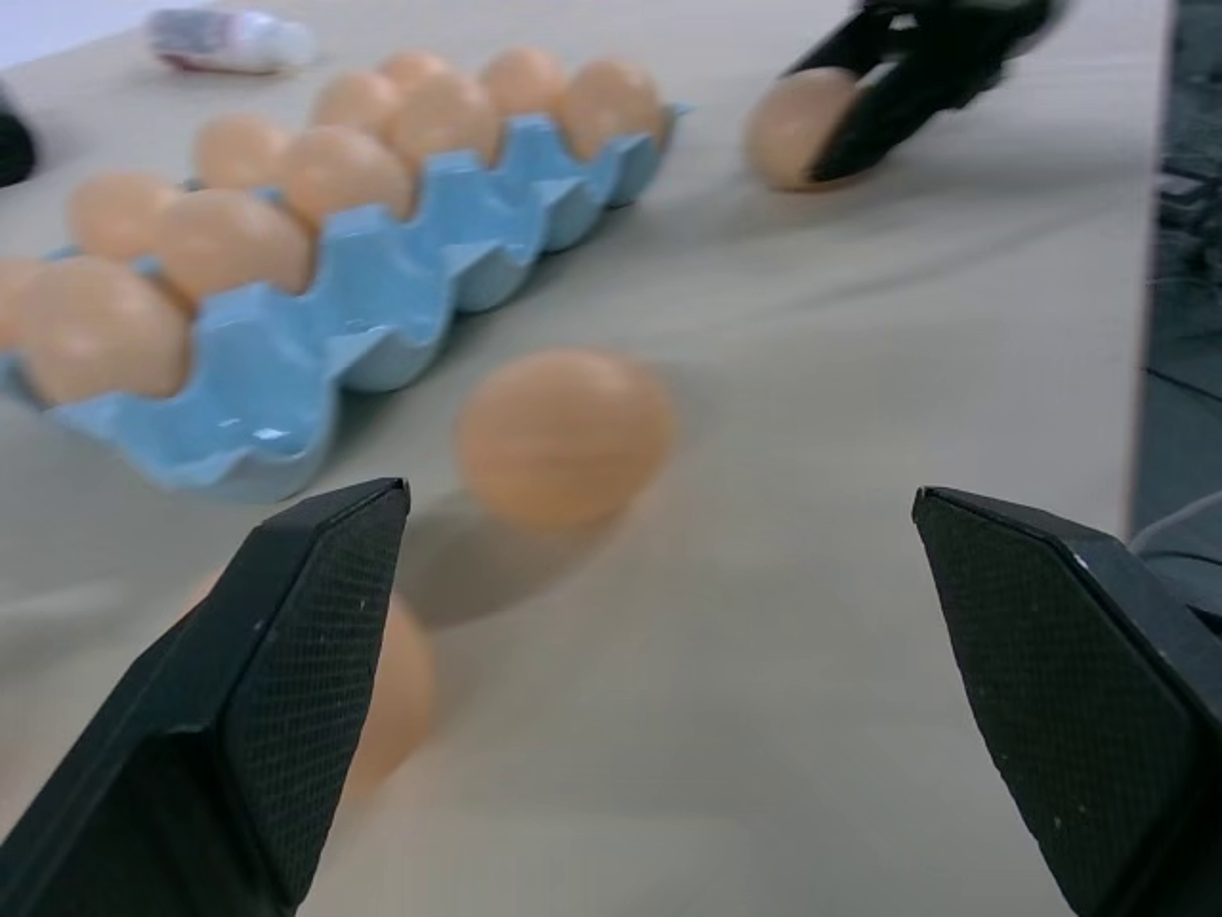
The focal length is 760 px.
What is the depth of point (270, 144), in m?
0.263
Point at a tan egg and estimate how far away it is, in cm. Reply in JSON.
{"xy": [566, 430], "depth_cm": 15.8}
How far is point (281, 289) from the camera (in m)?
0.215
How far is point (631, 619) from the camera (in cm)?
15.6
